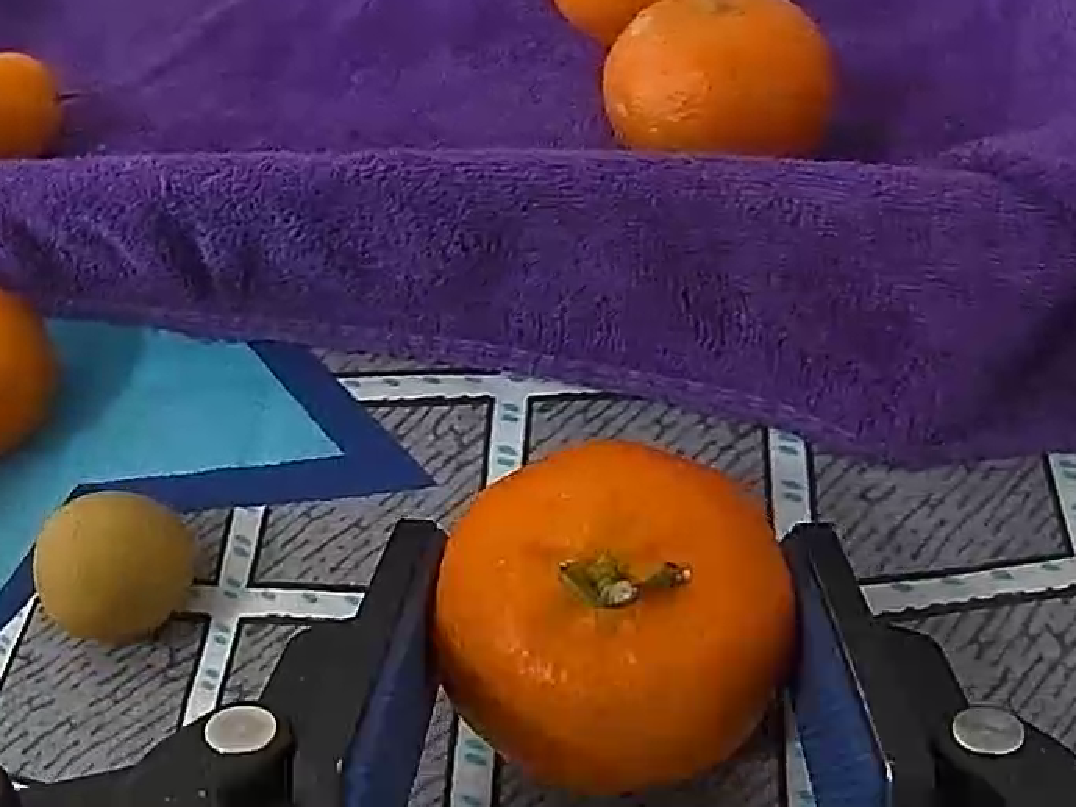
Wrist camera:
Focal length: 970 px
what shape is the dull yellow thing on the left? It's round, like a small ball.
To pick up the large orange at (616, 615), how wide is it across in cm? 3.7
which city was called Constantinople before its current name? Istanbul
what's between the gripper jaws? an orange citrus fruit
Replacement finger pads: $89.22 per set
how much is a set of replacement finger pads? A set costs $89.22.
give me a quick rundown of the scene A gripper with black jaws and blue inner pads is closed around an orange citrus fruit with a bit of green stem on top. Behind it is a folded purple towel with more orange fruit on it, and a dull yellow ball-like object sits off to the left. The surface underneath is grey patterned fabric with pale strips and a blue shape.
